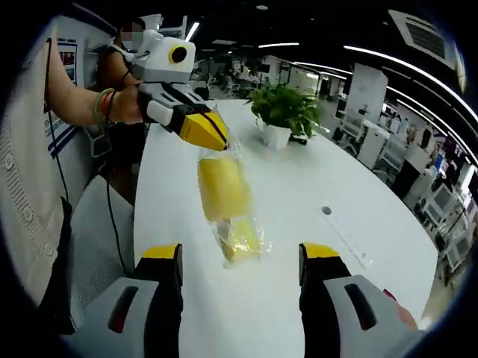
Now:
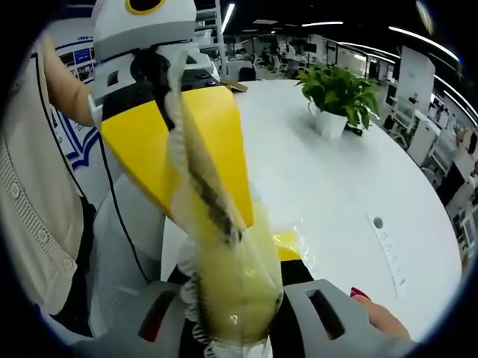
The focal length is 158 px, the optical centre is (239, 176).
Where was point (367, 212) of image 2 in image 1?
[316, 205]
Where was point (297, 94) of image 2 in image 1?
[246, 111]
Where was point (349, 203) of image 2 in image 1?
[296, 198]
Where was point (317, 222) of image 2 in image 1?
[270, 214]
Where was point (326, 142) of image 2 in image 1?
[272, 151]
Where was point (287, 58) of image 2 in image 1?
[241, 78]
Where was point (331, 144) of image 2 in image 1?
[277, 153]
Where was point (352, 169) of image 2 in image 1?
[297, 172]
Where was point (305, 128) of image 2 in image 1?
[253, 141]
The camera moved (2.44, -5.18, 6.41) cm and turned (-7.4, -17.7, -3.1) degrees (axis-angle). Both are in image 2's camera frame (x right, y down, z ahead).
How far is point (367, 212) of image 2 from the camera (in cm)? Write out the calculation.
In image 1: (316, 205)
Lens distortion: too large to triangulate
Estimated depth ≈ 34.3 cm
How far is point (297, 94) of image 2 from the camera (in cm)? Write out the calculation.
In image 1: (246, 111)
Lens distortion: too large to triangulate
Estimated depth ≈ 107.8 cm
